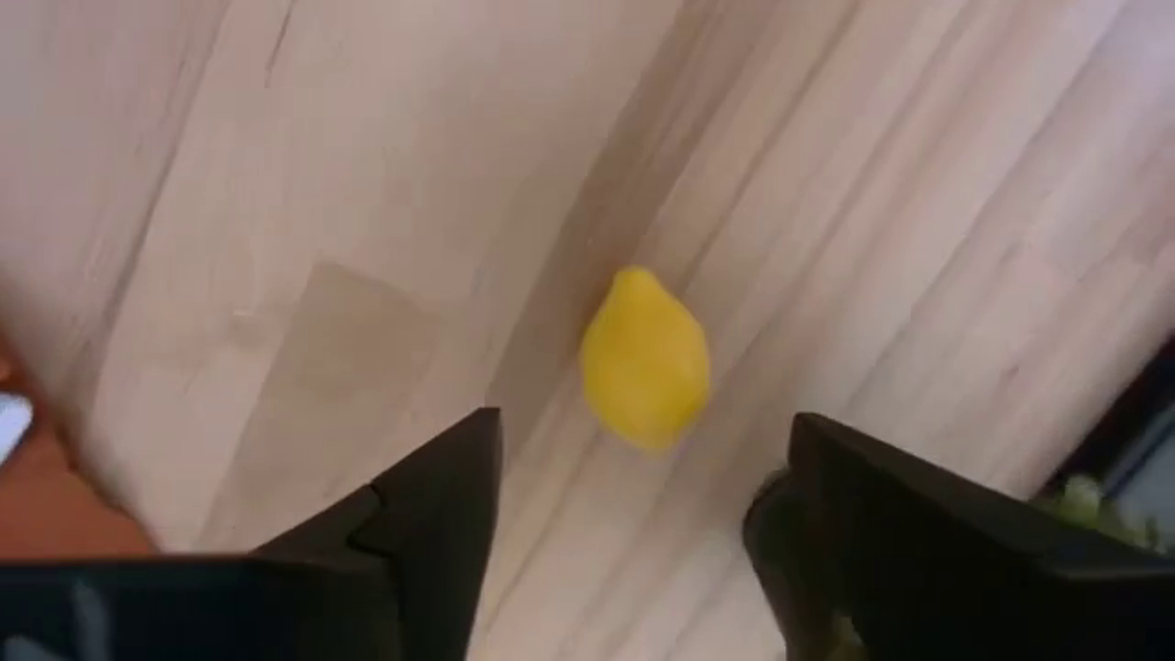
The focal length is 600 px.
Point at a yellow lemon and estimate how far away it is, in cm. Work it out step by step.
Position in the image: (643, 349)
Endpoints: (612, 429), (680, 301)
Size in pixels = sqrt((680 - 612)^2 + (429 - 301)^2) = 145 px
Real size: about 4.8 cm
Distance from the camera = focal length * real size / size in pixels = 600 * 4.8 / 145 = 19.9 cm
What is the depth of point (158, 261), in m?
0.181
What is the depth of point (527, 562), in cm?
24.9
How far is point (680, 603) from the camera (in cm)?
27.6
